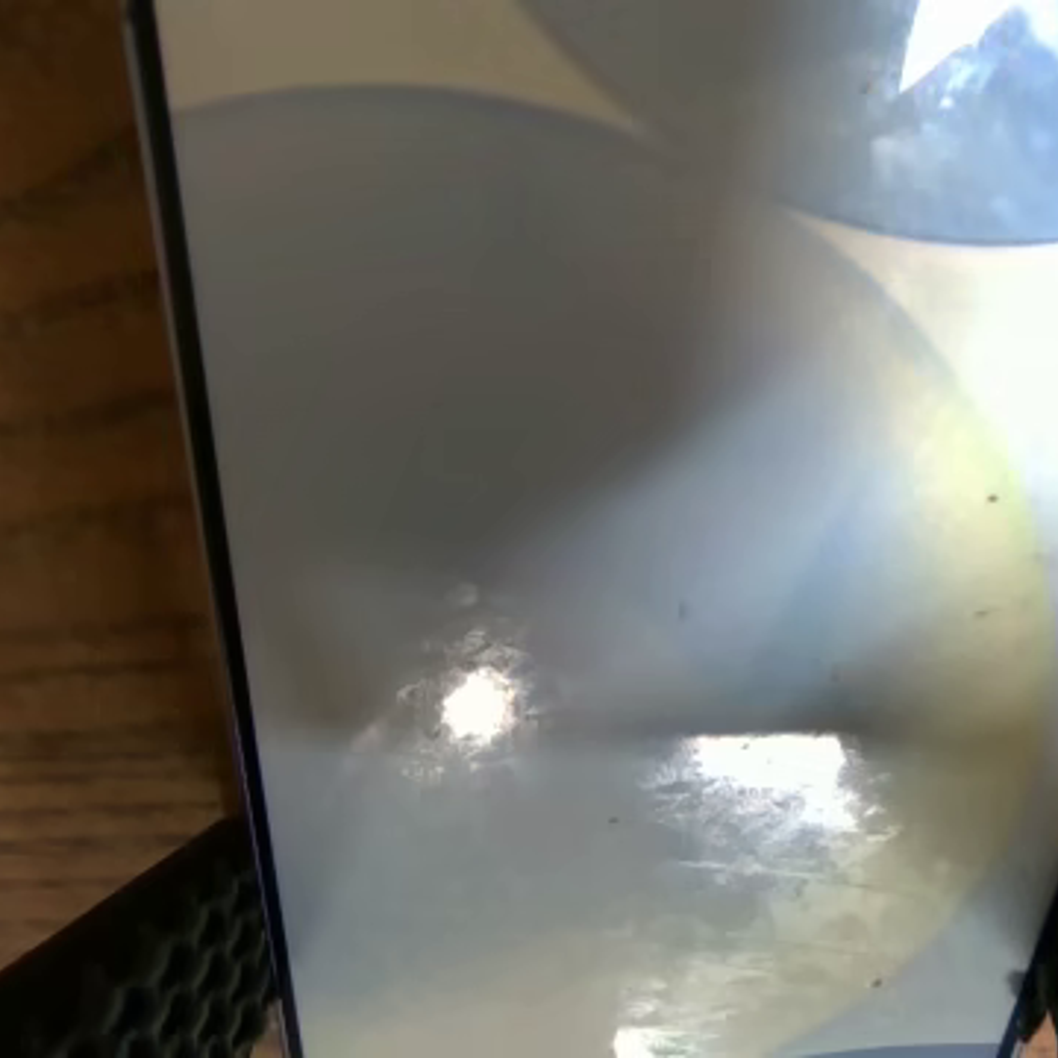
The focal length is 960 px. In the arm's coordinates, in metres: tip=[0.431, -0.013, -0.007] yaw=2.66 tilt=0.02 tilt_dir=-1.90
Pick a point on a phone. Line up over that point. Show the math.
Phone: pixel (733, 312)
Where the gripper would land: (625, 868)
Error right in the picture: about 0.007 m
Error up in the picture: about 0.058 m
Picture right, in the arm's axes = (cos(yaw), sin(yaw)) = (cos(2.66), sin(2.66)) = (-0.886, 0.463)
Picture up, in the arm's axes = (-sin(yaw), cos(yaw)) = (-0.463, -0.886)
Move = error right * picture right + error up * picture up = 0.007 * (-0.886, 0.463) + 0.058 * (-0.463, -0.886) = (-0.033, -0.048) m
New position = tip + move = (0.431, -0.013) + (-0.033, -0.048) = (0.398, -0.061) m
Distance to move = sqrt((-0.033)^2 + (-0.048)^2) = 0.058 m
Lined up already (within 0.02 m)? 0.058 >= 0.02, so no
